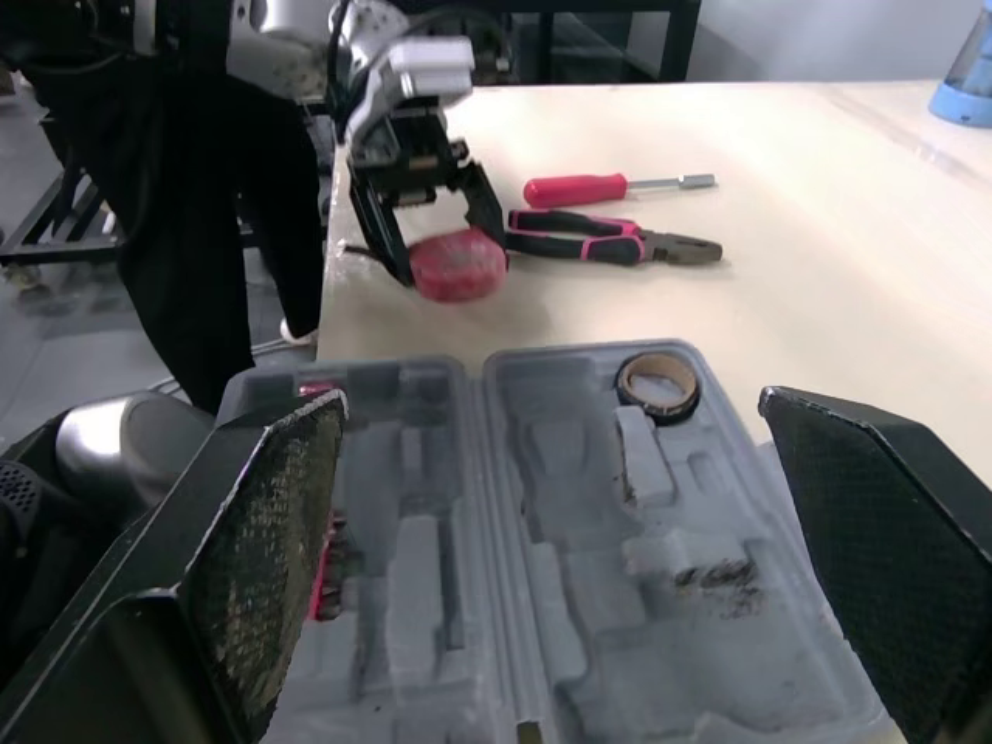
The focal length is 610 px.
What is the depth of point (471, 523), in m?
0.26
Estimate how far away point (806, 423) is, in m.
0.09
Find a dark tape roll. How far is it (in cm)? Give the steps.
Pixel: (645, 365)
Opposite edges: (622, 364), (694, 407)
Size in pixels = √((694 − 622)² + (407 − 364)²) = 84 px
Real size ≈ 4.2 cm
Distance = focal length × real size / size in pixels = 610 × 4.2 / 84 = 30.5 cm
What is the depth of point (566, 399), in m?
0.31
